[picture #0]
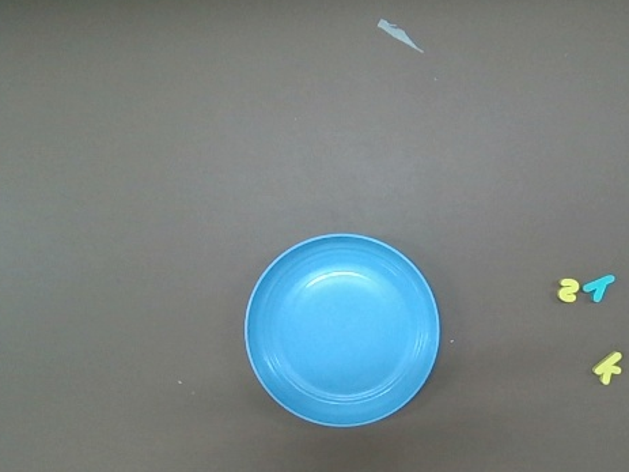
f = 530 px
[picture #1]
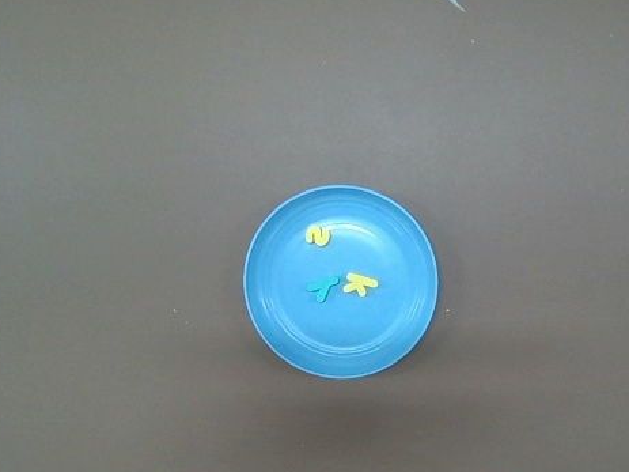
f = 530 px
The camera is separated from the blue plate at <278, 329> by 553 millimeters.
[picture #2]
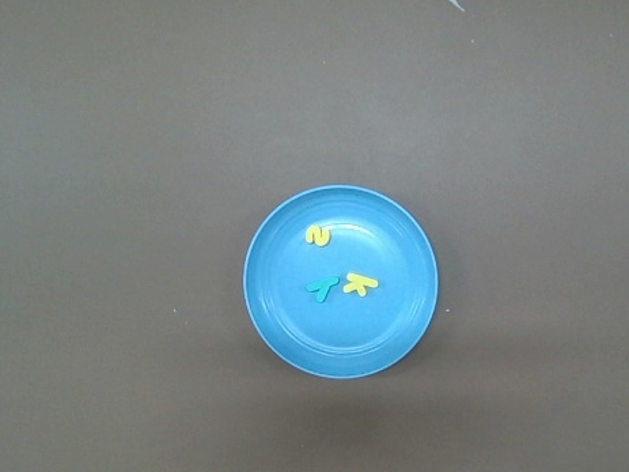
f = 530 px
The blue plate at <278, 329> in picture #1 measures 200 millimeters across.
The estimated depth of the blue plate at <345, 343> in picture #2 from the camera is 559 millimeters.
